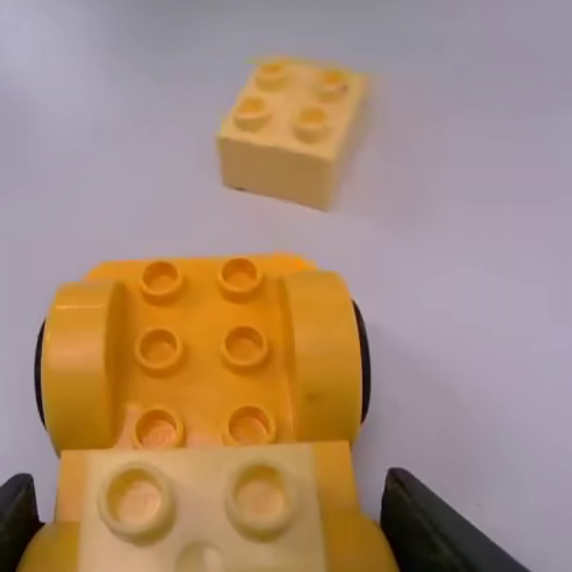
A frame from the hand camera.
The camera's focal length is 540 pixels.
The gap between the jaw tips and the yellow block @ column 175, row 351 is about 3cm.
